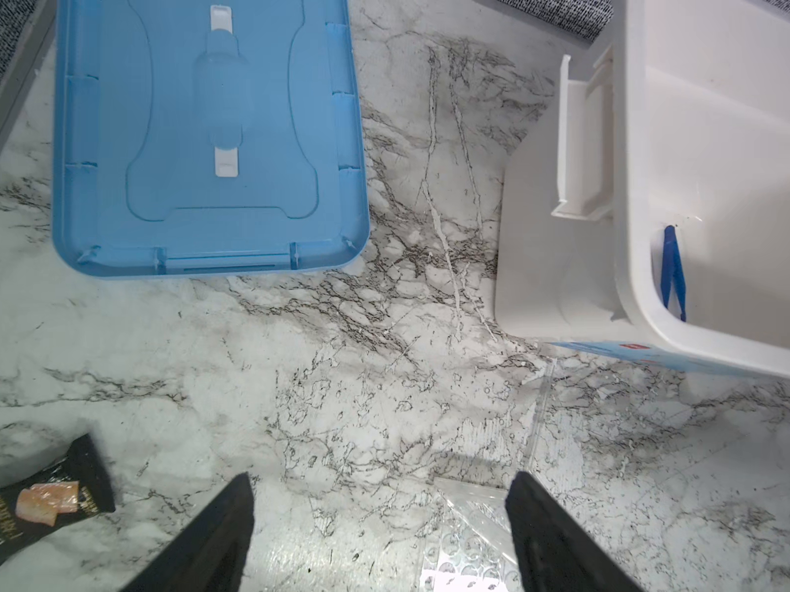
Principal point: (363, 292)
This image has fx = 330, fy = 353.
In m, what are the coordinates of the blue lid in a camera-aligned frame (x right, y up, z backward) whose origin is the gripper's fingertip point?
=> (-0.149, 0.169, -0.197)
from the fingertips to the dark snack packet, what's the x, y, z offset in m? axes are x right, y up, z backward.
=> (-0.234, -0.074, -0.116)
